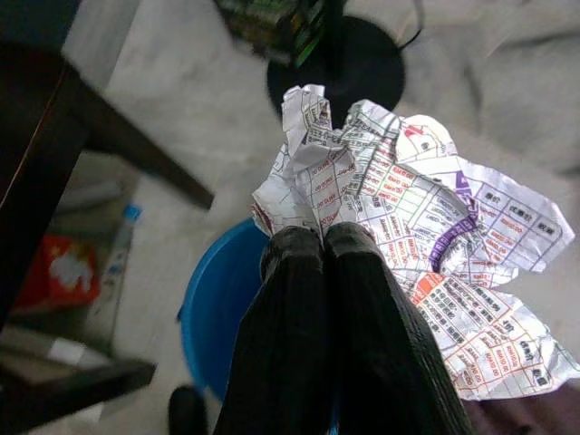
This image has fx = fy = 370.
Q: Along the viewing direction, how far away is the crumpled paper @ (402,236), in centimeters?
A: 13.1 cm.
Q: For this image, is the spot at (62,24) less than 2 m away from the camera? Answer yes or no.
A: Yes.
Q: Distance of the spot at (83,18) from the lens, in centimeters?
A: 91.1 cm.
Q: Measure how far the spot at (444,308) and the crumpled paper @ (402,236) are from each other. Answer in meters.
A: 0.028 m.
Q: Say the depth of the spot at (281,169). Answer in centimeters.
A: 12.0 cm.
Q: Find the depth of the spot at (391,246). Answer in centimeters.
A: 12.8 cm.
